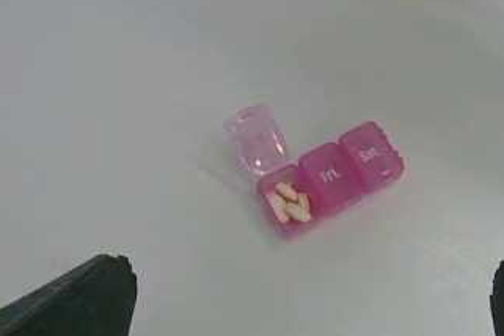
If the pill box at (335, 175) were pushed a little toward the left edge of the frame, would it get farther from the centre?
No
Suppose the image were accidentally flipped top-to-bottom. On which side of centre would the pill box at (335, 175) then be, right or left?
Right
